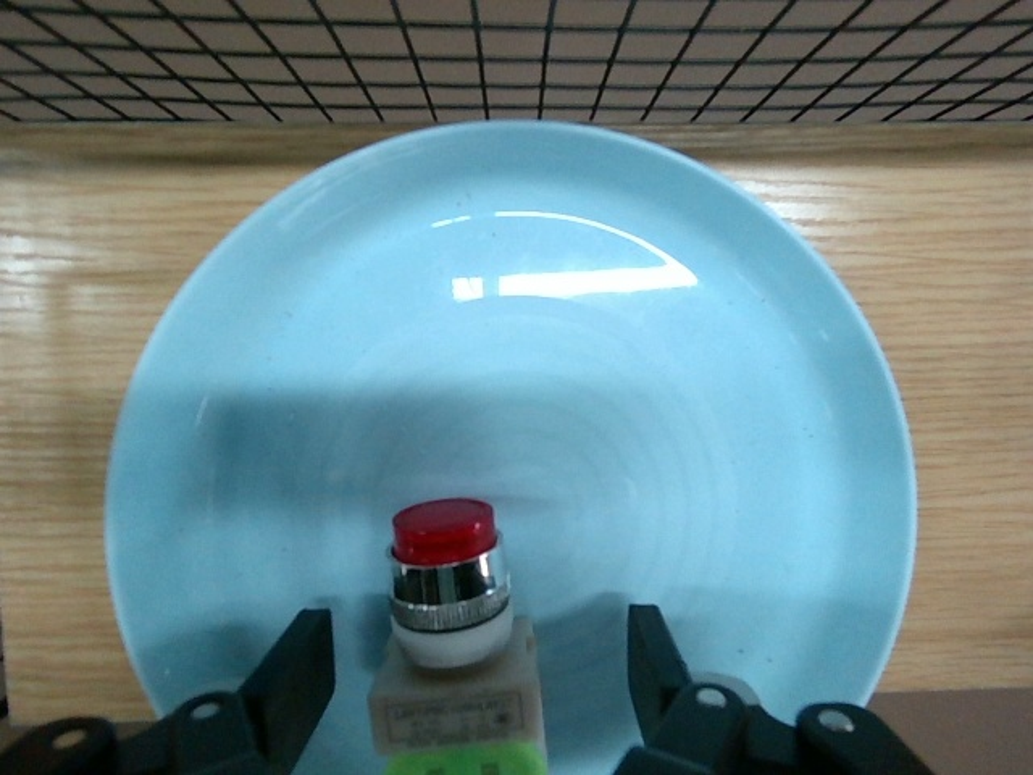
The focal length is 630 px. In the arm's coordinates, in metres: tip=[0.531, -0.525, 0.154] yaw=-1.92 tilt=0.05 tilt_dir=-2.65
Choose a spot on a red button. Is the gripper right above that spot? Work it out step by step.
Red button: at (449, 622)
Where the gripper would land: (482, 630)
Error right in the image ≈ -0.006 m
Error up in the image ≈ 0.016 m
Image right, in the arm's axes = (cos(yaw), sin(yaw)) = (cos(-1.92), sin(-1.92)) = (-0.342, -0.940)
Image up, in the arm's axes = (-sin(yaw), cos(yaw)) = (0.940, -0.342)
Move = error right · image right + error up · image up = -0.006 · (-0.342, -0.940) + 0.016 · (0.940, -0.342) = (0.017, 0.000) m
New position = tip + move = (0.531, -0.525) + (0.017, 0.000) = (0.548, -0.525) m
Length of the move = √(0.017² + 0.000²) = 0.017 m
Lined up (within 0.02 m)? 0.017 < 0.02, so yes
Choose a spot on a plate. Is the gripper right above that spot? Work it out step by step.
Plate: at (678, 420)
Where the gripper would land: (482, 630)
Error right in the image ≈ 0.053 m
Error up in the image ≈ 0.054 m
Image right, in the arm's axes = (cos(yaw), sin(yaw)) = (cos(-1.92), sin(-1.92)) = (-0.342, -0.940)
Image up, in the arm's axes = (-sin(yaw), cos(yaw)) = (0.940, -0.342)
Move = error right · image right + error up · image up = 0.053 · (-0.342, -0.940) + 0.054 · (0.940, -0.342) = (0.033, -0.068) m
New position = tip + move = (0.531, -0.525) + (0.033, -0.068) = (0.564, -0.593) m
Length of the move = √(0.033² + (-0.068)²) = 0.076 m
Lined up (within 0.02 m)? 0.076 ≥ 0.02, so no
